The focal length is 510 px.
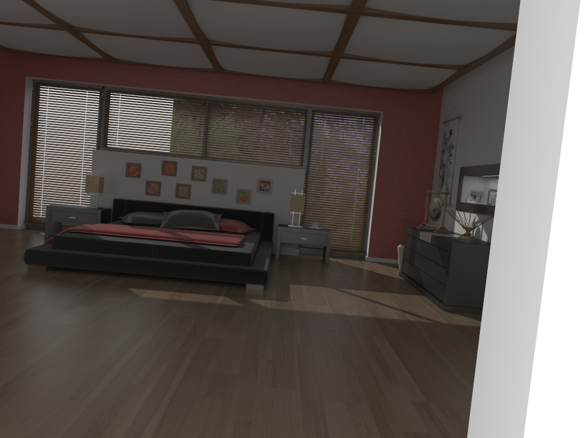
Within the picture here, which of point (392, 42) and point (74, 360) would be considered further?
point (392, 42)

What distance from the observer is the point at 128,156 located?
273 inches

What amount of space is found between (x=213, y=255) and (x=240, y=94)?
305 cm

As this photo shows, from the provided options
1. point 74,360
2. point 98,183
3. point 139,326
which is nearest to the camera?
point 74,360

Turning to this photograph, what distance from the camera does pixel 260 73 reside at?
656cm

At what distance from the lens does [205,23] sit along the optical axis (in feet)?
15.2

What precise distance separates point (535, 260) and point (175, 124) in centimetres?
687

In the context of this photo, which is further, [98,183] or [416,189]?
[416,189]

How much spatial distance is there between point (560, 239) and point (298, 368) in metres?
2.20

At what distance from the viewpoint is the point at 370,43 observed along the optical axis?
4720 mm

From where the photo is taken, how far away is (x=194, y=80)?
699 cm

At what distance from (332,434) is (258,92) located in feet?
18.5

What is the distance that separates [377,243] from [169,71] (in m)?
3.73

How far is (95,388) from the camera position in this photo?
89.8 inches

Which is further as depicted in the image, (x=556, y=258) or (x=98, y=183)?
(x=98, y=183)

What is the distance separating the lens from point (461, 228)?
5860 millimetres

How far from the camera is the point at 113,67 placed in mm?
6957

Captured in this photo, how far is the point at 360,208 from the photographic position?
733 cm

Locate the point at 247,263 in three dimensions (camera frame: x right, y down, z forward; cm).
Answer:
(-41, 42, 476)

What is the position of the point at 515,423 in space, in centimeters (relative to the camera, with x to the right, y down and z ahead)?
(35, 32, 79)

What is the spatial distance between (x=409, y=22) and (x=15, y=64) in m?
5.51

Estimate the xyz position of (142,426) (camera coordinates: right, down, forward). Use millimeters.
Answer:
(-582, 808, 1988)

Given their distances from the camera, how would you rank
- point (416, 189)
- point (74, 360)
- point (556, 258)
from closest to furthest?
1. point (556, 258)
2. point (74, 360)
3. point (416, 189)
